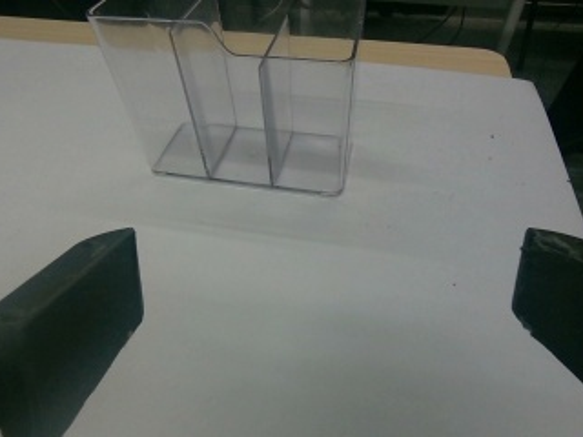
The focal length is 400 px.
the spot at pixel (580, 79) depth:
104.1 cm
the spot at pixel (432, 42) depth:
167.9 cm
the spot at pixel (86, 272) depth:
6.9 cm
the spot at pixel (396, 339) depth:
18.1 cm
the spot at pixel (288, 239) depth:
22.1 cm
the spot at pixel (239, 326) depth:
18.7 cm
